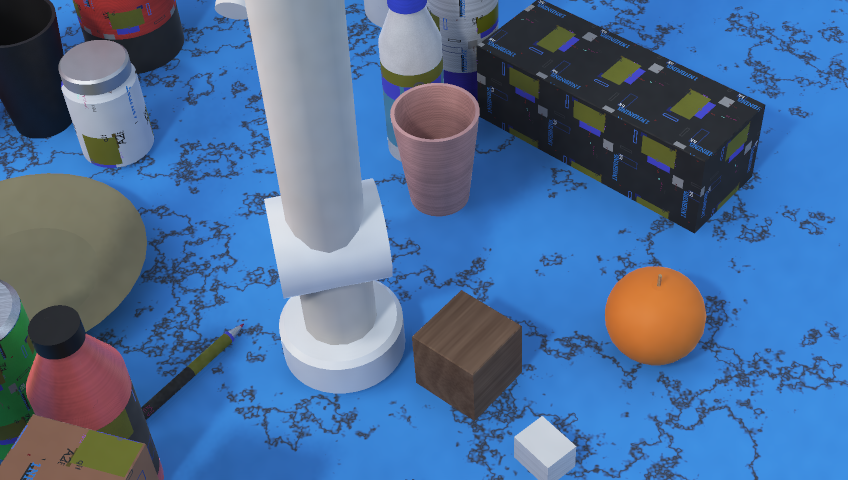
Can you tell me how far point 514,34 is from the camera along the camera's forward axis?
1.042m

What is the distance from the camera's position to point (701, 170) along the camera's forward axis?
93.7 centimetres

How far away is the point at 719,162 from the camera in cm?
95.2

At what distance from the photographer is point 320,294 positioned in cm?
84.6

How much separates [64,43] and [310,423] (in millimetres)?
507

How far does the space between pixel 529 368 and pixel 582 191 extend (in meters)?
0.183

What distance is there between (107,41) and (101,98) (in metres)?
0.053

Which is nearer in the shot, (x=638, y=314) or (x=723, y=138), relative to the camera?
(x=638, y=314)

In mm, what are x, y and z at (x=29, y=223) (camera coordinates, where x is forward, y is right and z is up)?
(1022, -315, 13)

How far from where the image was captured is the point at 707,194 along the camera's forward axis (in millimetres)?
965

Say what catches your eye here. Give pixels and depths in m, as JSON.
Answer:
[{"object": "box", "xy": [619, 112], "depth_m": 0.970}, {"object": "cup", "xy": [436, 159], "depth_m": 0.957}]

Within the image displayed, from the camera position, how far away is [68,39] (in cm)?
119.5

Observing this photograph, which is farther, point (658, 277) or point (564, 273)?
point (564, 273)

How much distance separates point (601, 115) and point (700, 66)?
7.35 inches

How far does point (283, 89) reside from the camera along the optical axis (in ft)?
2.246

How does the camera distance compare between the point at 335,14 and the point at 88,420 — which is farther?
the point at 88,420

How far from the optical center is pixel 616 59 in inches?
39.89

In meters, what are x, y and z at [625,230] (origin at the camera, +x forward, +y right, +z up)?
(0.991, 0.156, 0.007)
